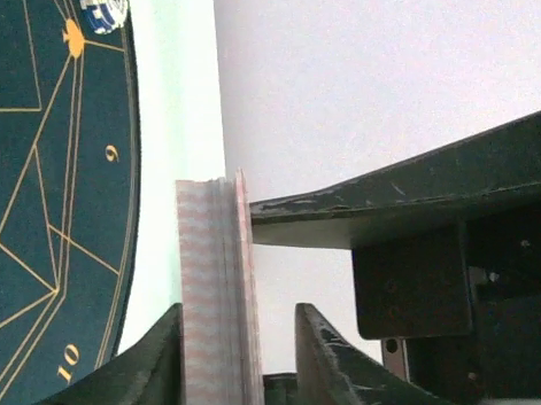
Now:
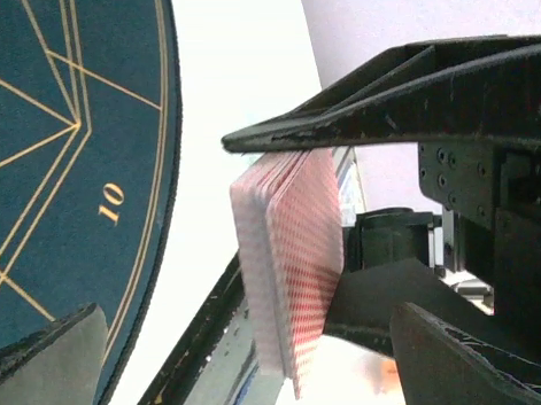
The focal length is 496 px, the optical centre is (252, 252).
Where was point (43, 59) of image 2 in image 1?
[44, 232]
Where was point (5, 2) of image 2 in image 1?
[27, 184]
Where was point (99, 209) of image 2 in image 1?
[58, 370]
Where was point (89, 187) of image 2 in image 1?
[54, 349]
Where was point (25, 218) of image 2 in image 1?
[1, 382]
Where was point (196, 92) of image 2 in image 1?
[144, 256]
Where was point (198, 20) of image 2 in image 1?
[155, 194]
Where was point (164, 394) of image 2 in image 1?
out of view
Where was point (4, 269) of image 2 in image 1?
out of view
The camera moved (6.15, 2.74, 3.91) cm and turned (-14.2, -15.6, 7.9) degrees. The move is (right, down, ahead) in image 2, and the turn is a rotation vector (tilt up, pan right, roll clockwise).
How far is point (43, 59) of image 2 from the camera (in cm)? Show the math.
Same point in image 1: (44, 232)
Lens distortion: small
Without the rotation = (44, 232) rotated by (14.2, 15.6, -7.9) degrees = (177, 130)
Disparity in x = 177 - 43 = 134 px
Pixels from centre = 177 - 252 = -75 px
Depth = (focal length × move right - pixels from centre × move ahead) / disparity = (496 × 6.15 - (-75) × 3.91) / 134 = (3050.4 - (-293.25)) / 134 = 3343.65 / 134 = 25.0 cm
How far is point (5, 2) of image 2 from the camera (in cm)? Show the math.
Same point in image 1: (27, 184)
Lens distortion: small
Without the rotation = (27, 184) rotated by (14.2, 15.6, -7.9) degrees = (152, 86)
Disparity in x = 152 - 5 = 147 px
Pixels from centre = 152 - 252 = -100 px
Depth = (focal length × move right - pixels from centre × move ahead) / disparity = (496 × 6.15 - (-100) × 3.91) / 147 = (3050.4 - (-391)) / 147 = 3441.4 / 147 = 23.4 cm
